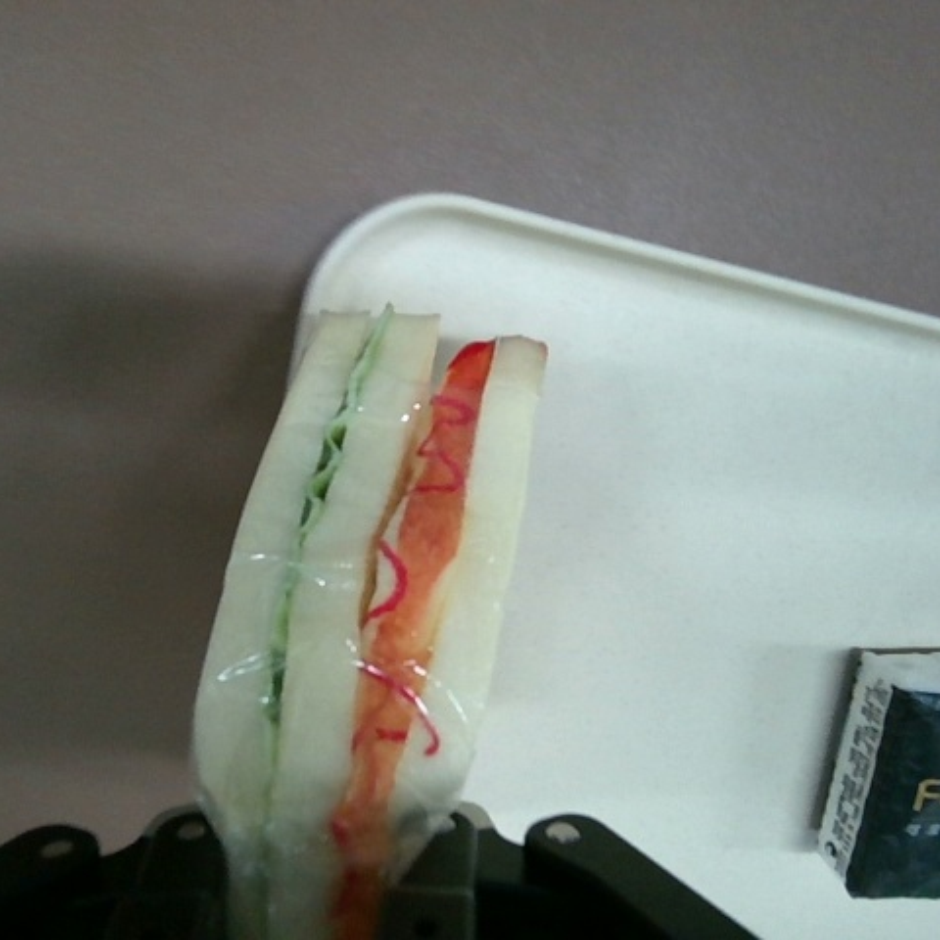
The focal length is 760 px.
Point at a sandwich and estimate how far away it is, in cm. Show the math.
Pixel: (341, 696)
Opposite edges: (220, 601), (491, 662)
Size in pixels = √((491 - 220)² + (662 - 601)²) = 278 px
True size ≈ 4.5 cm
Distance from the camera = focal length · true size / size in pixels = 760 · 4.5 / 278 = 12.3 cm
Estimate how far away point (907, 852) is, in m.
0.222
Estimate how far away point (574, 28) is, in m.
0.188
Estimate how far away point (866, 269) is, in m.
0.209
